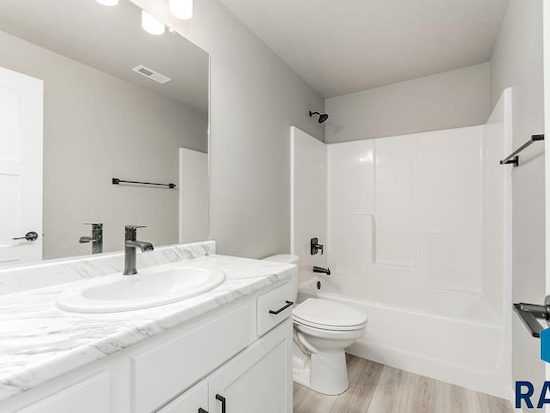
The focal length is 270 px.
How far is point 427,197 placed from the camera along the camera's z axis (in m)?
2.43

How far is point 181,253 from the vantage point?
4.40ft

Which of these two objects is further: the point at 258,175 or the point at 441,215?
the point at 441,215

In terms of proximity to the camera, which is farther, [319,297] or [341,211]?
[341,211]

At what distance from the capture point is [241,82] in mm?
1798

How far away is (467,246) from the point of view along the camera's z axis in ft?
7.35

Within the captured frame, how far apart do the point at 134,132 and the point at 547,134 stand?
1.40 meters

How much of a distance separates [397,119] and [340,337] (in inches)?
83.9

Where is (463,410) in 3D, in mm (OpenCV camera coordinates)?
(1086, 1171, 1518)

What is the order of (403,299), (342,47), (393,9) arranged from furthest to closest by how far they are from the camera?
(403,299) → (342,47) → (393,9)

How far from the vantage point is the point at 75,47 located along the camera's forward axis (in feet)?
3.42

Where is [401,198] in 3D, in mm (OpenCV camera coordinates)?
(1212, -77, 2553)

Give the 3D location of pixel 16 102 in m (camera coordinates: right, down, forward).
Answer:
(-0.83, -0.33, 0.90)

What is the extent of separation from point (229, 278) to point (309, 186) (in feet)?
5.65

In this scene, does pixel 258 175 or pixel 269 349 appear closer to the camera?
pixel 269 349

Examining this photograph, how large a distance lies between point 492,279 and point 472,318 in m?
0.33

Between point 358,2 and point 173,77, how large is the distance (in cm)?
120

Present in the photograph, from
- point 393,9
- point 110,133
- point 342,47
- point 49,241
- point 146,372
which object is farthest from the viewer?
point 342,47

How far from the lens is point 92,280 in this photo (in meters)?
0.99

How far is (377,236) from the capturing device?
105 inches

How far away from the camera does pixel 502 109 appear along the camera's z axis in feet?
5.43

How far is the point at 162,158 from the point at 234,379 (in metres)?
1.02

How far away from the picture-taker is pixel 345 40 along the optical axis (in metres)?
1.99
